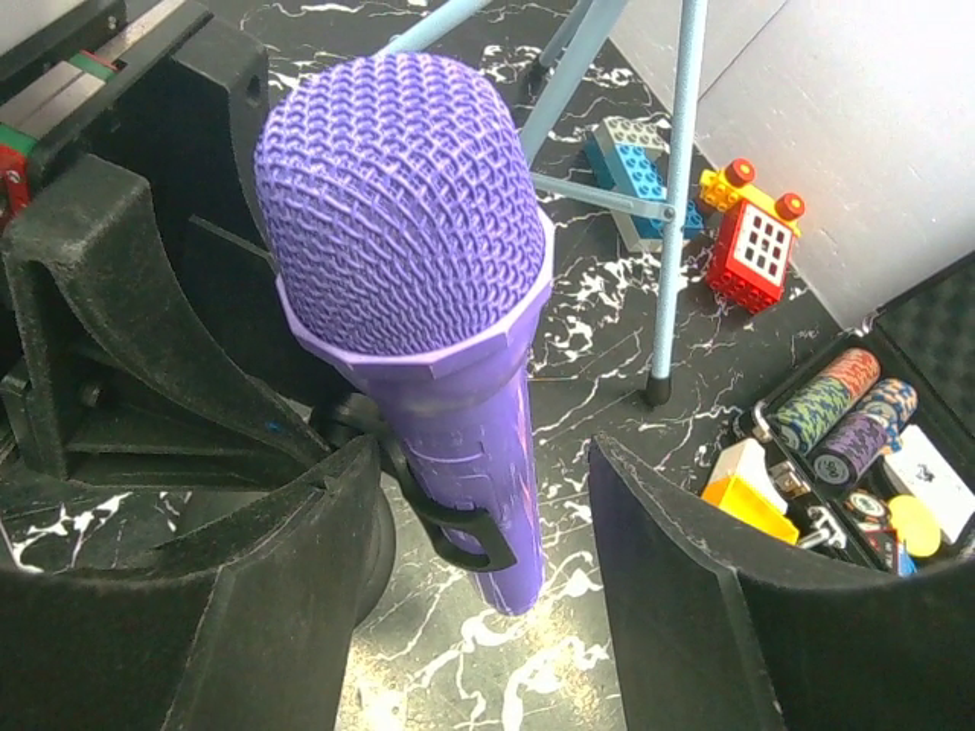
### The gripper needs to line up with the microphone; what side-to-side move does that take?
1 cm left.

